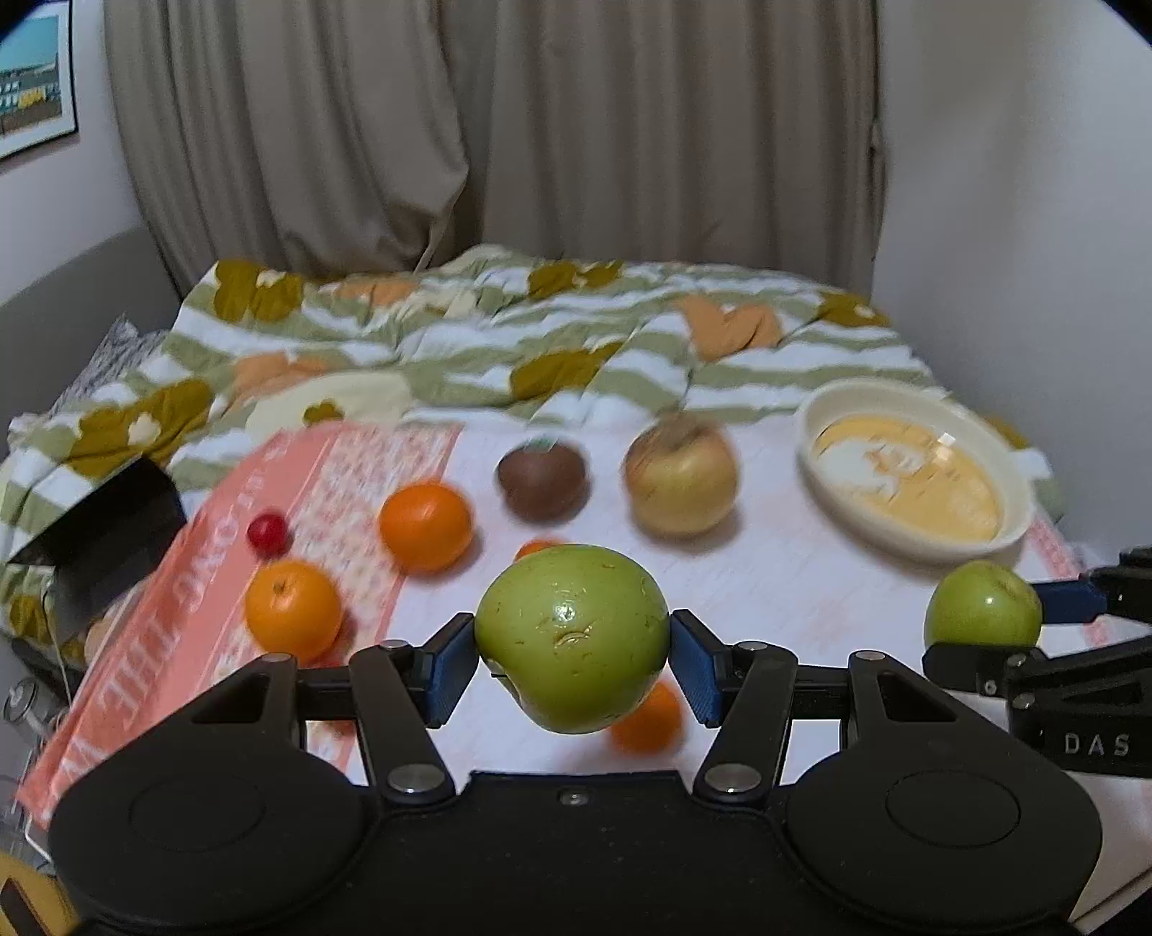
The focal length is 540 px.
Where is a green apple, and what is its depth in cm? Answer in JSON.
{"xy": [574, 622], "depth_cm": 12.6}
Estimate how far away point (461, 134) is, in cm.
108.2
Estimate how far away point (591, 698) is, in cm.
12.5
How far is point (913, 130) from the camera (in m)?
0.854
